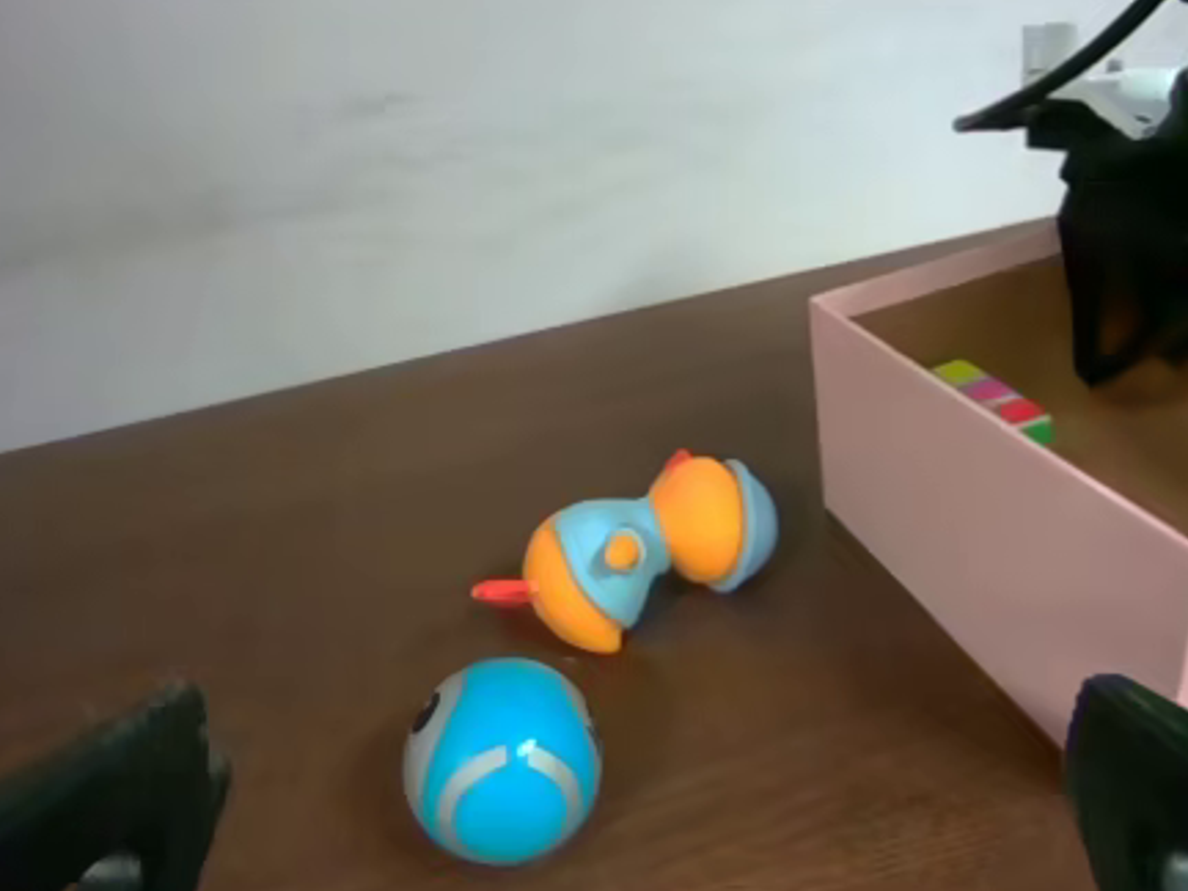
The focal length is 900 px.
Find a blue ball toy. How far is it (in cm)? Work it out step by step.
Position in the image: (499, 749)
Opposite edges: (405, 761), (598, 761)
Apparent size = 598 − 405 = 193 px
Real size ≈ 5.6 cm
Distance = focal length × real size ÷ apparent size = 900 × 5.6 ÷ 193 = 26.1 cm
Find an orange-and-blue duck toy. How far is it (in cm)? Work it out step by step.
Position in the image: (694, 532)
Opposite edges: (534, 609), (763, 489)
Apparent size = √((763 − 534)² + (609 − 489)²) = 259 px
Real size ≈ 10.0 cm
Distance = focal length × real size ÷ apparent size = 900 × 10.0 ÷ 259 = 34.7 cm
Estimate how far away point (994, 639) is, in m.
0.30
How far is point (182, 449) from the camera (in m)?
0.56
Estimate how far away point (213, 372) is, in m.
0.60
